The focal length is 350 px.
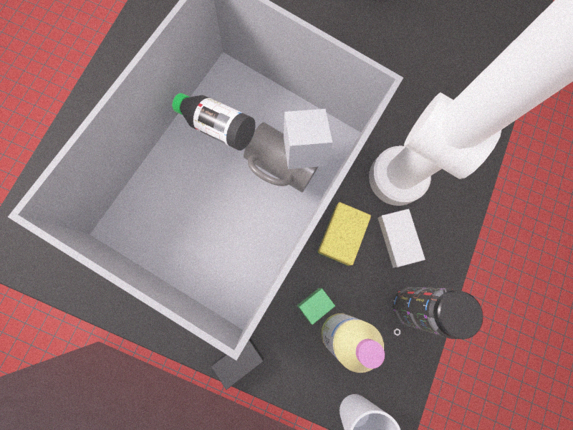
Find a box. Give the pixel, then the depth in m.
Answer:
(401, 238), 0.571 m

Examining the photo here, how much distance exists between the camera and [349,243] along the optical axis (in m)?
0.56

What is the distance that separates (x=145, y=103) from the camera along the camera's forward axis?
501 millimetres

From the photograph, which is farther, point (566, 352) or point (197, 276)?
point (566, 352)

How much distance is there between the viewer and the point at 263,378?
1.768 feet

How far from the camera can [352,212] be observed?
0.56m

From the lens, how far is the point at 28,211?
0.41 m

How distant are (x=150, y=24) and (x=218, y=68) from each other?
5.87 inches

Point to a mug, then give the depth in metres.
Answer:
(274, 159), 0.539 metres

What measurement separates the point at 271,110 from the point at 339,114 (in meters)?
0.12

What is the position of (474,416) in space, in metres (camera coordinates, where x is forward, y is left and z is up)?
(1.259, -0.669, -0.715)

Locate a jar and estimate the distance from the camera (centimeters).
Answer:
[439, 311], 42.3 centimeters

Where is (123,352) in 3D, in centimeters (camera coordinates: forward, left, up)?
(121.9, 56.2, -47.5)

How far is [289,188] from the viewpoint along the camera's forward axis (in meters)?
0.59

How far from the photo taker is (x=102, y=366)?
1.04 m

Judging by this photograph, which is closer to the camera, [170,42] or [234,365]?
[170,42]

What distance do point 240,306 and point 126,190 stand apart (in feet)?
0.86

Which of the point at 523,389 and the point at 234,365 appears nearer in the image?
the point at 234,365

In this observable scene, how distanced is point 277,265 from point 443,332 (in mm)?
256

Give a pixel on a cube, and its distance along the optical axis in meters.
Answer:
[306,138], 0.476 meters

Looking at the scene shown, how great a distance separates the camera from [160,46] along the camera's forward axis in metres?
0.46
